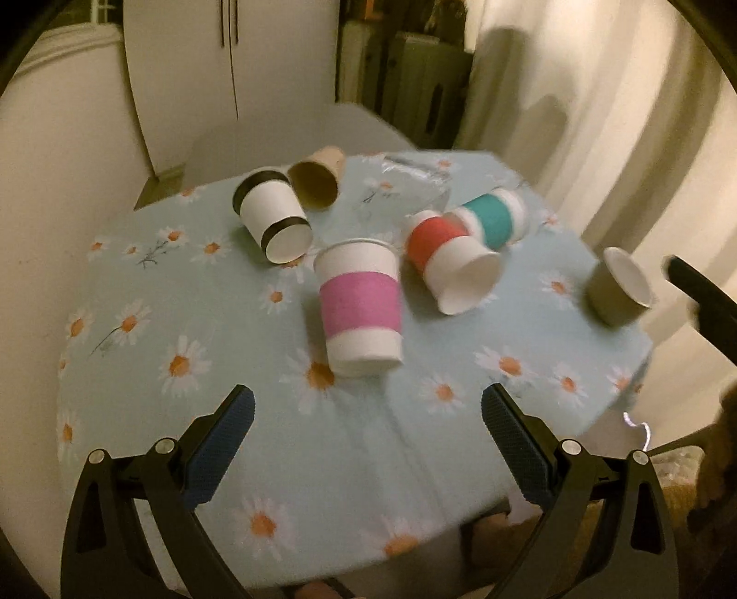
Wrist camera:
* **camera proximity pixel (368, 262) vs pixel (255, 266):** Pixel (368, 262)
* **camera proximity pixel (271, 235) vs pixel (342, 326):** Pixel (342, 326)
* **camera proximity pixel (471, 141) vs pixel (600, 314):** Pixel (600, 314)
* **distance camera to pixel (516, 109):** 70.7 centimeters
